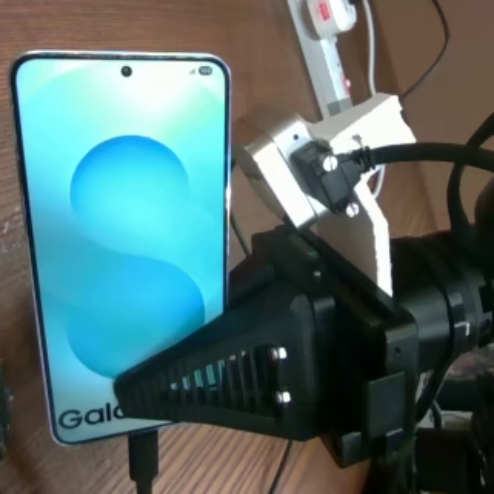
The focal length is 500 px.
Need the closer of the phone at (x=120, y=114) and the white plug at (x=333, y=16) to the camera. The phone.
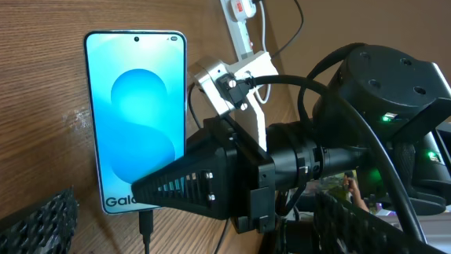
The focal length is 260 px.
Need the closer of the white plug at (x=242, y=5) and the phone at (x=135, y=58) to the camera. The phone.
